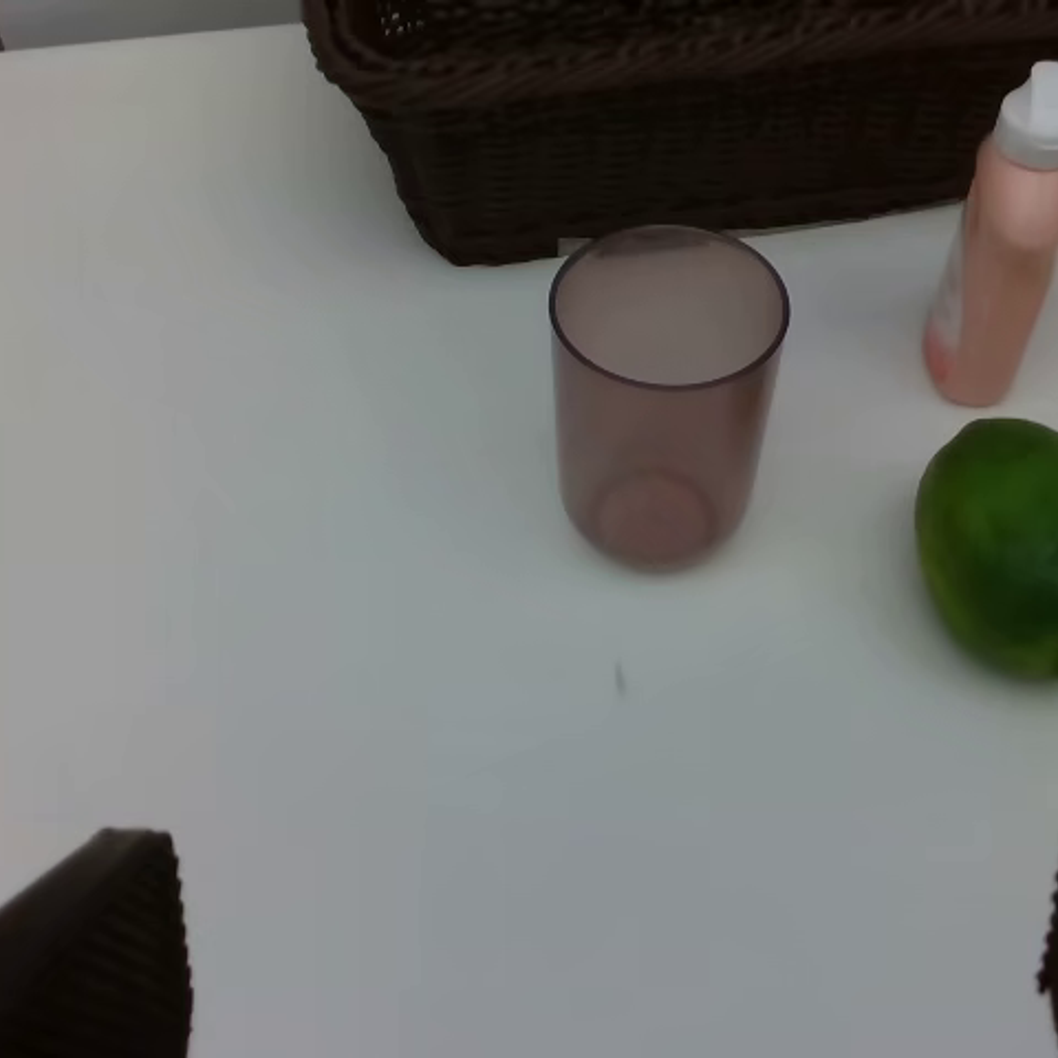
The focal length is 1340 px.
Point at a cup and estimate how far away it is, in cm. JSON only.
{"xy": [668, 397], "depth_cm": 39.1}
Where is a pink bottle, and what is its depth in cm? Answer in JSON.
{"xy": [1008, 245], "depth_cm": 45.0}
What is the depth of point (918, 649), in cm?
44.5
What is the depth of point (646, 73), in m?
0.472
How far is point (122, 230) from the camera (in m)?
0.586
